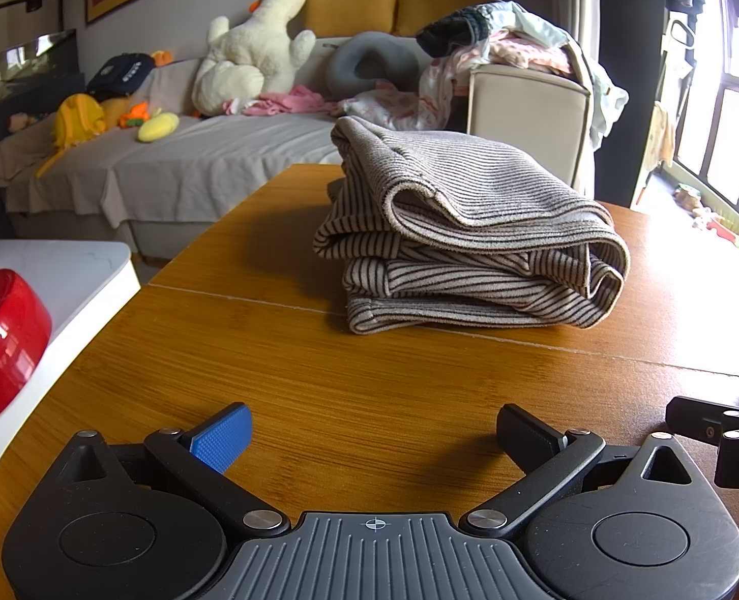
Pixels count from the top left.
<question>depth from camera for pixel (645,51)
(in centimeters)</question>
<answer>77.7</answer>
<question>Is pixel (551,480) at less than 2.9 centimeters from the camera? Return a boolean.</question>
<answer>false</answer>
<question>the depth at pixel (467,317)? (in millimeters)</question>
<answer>197</answer>
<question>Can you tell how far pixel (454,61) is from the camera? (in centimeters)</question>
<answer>67.4</answer>
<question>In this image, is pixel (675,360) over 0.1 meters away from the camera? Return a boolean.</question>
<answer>true</answer>
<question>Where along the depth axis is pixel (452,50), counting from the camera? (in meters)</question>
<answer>0.677</answer>
